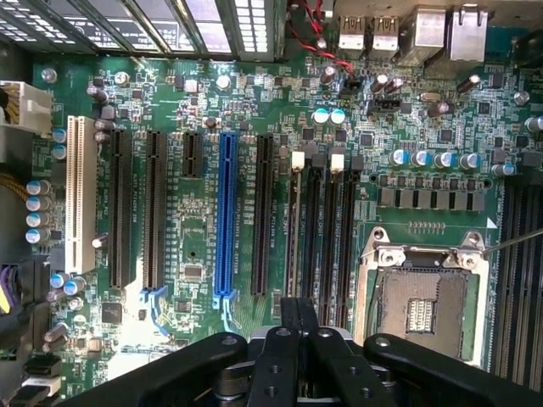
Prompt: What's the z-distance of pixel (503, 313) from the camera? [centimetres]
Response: about 19.4 centimetres

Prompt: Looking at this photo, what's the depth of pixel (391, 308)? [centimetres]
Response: about 19.4 centimetres

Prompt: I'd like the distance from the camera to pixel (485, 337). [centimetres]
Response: about 19.7 centimetres

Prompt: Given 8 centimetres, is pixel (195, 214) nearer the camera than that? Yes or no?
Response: no

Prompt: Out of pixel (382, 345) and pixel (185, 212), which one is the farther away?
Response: pixel (185, 212)

